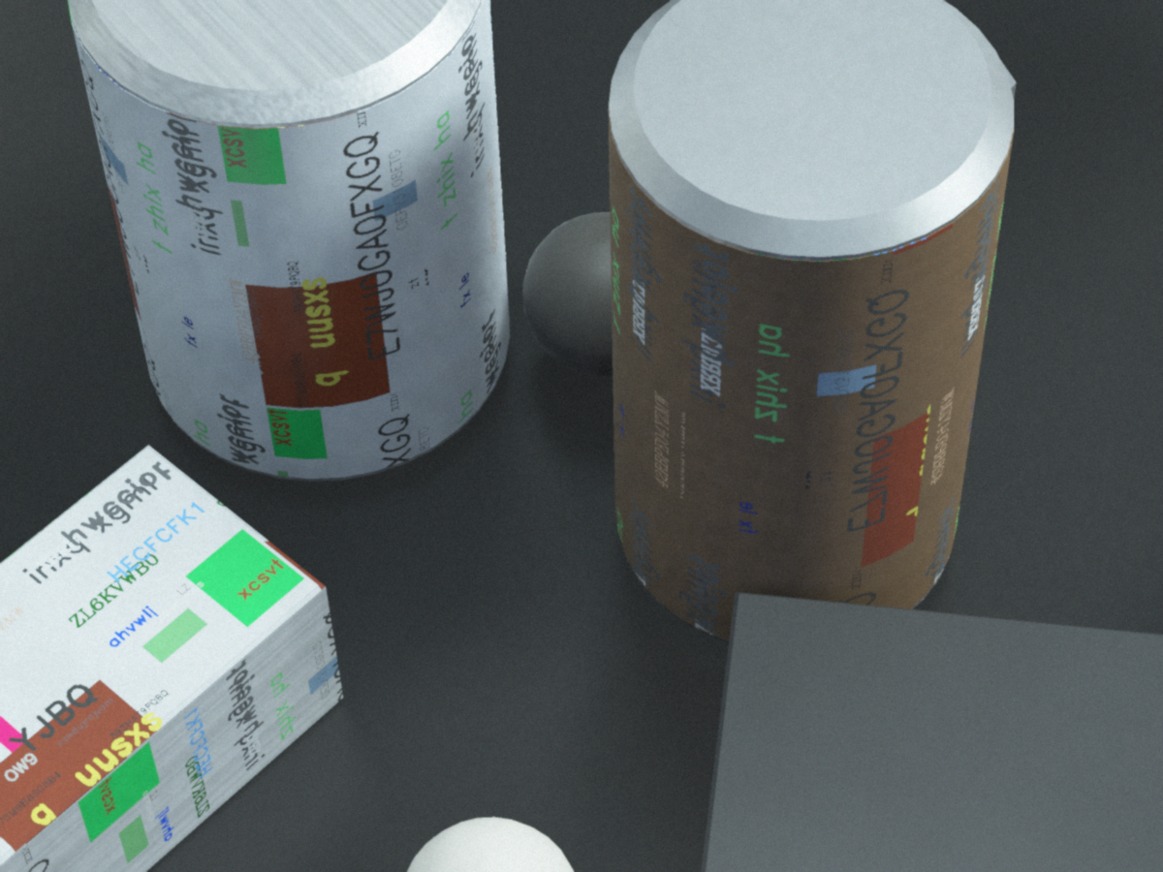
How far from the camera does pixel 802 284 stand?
18.13 inches

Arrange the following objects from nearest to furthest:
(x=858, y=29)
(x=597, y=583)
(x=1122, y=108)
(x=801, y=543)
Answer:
(x=858, y=29)
(x=801, y=543)
(x=597, y=583)
(x=1122, y=108)

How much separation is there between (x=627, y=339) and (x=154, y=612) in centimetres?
9.6

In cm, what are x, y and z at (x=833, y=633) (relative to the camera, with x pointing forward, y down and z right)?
(52.2, 3.5, 4.5)

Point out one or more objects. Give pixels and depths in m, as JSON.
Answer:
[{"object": "can", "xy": [306, 219], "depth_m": 0.511}]

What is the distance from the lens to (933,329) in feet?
1.576

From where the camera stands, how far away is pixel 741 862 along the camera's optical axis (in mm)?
495

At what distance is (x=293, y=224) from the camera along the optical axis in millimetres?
511

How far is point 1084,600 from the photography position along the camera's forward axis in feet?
1.827

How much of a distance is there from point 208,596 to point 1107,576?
173 millimetres

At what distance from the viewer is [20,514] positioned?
1.882 feet

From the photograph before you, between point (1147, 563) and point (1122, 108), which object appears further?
point (1122, 108)

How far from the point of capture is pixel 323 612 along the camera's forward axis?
52.1 cm

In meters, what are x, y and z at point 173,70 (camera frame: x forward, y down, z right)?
(0.493, -0.062, -0.069)

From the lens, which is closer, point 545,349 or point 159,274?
point 159,274

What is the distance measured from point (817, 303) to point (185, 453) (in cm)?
16.8

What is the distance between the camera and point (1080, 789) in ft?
1.647
